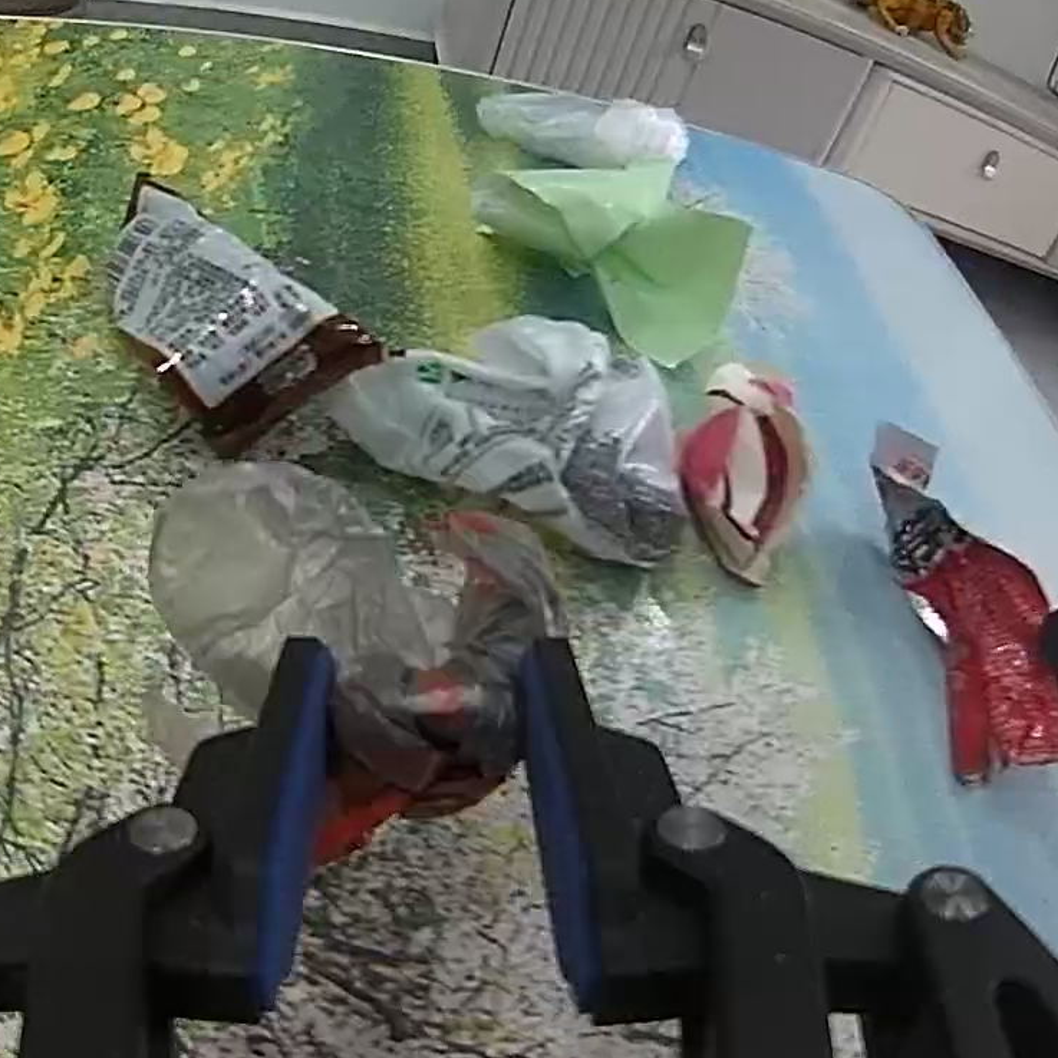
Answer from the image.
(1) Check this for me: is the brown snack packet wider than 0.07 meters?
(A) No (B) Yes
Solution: A
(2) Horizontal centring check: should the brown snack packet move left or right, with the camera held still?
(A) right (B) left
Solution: A
